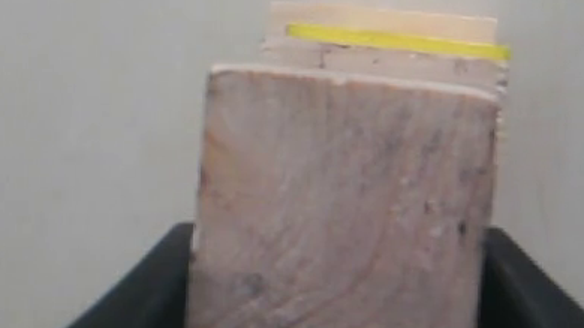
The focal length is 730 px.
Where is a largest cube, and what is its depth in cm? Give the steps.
Location: (345, 199)
Opposite edges: (197, 209), (479, 240)
Span in pixels = sqrt((479 - 197)**2 + (240 - 209)**2) = 284 px
True span ~ 3.7 cm
Distance from the camera = focal length * true span / span in pixels = 730 * 3.7 / 284 = 9.5 cm
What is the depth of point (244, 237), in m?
0.098
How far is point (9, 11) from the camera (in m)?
0.361
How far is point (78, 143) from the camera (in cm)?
35.5
